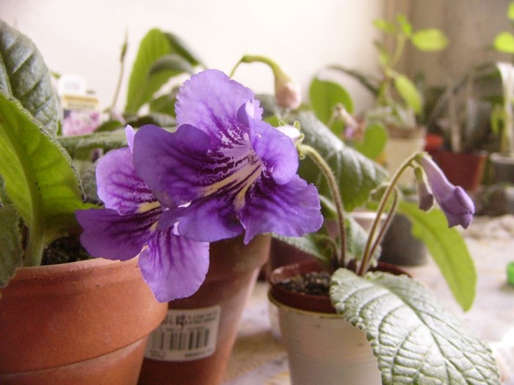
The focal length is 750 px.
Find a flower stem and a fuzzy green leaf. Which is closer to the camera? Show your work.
Flower stem: pixel (334, 197), depth ≈ 30.5 cm
Fuzzy green leaf: pixel (411, 331), depth ≈ 26.6 cm
Comparison: 26.6 < 30.5
Closer: fuzzy green leaf
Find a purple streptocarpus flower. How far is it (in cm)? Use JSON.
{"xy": [225, 166], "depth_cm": 23.5}
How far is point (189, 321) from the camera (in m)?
0.33
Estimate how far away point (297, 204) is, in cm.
22.2
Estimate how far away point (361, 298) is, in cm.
27.9
